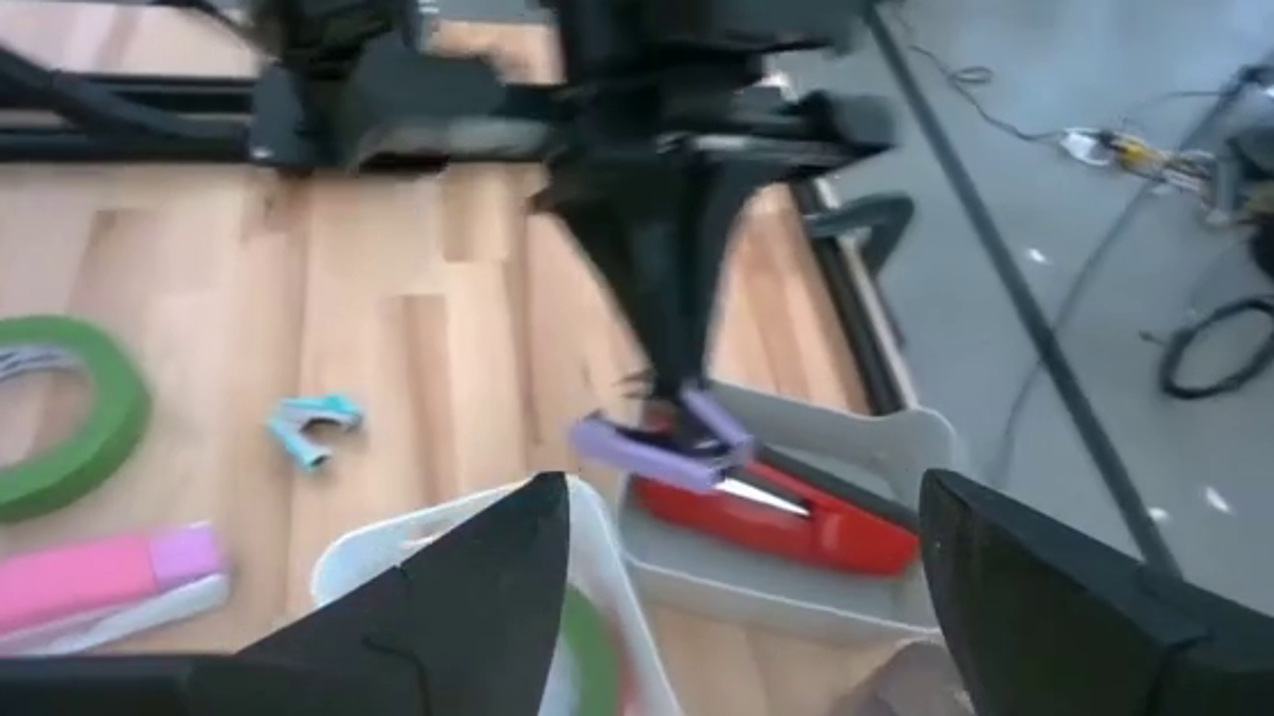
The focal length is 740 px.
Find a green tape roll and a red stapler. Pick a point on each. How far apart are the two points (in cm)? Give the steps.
Green tape roll: pixel (35, 344), depth: about 43.0 cm
Red stapler: pixel (783, 508), depth: about 44.4 cm
Difference in the image plane: about 45.0 cm
Depth difference = 44.4 - 43.0 = 1.4 cm
Total distance = sqrt(difference in the image plane^2 + depth difference^2) = sqrt(45.0^2 + 1.4^2) = 45.0 cm
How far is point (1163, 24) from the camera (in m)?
2.801
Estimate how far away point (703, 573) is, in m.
0.448
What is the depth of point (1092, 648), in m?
0.069
